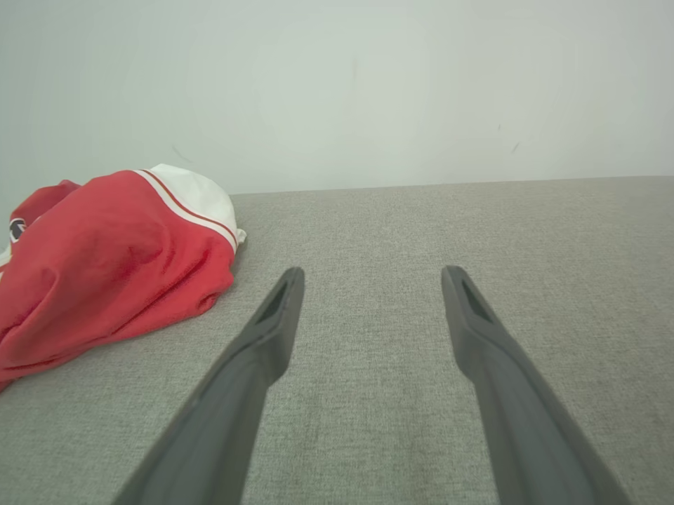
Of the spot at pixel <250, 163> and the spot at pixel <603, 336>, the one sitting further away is the spot at pixel <250, 163>.
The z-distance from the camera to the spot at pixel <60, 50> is 57.1 cm.
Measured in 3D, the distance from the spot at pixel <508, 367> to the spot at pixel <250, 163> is 62.3 cm.
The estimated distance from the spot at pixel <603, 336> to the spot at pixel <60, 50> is 81.1 cm.
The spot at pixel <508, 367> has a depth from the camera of 7.0 cm.
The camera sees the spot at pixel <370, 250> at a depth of 30.0 cm.
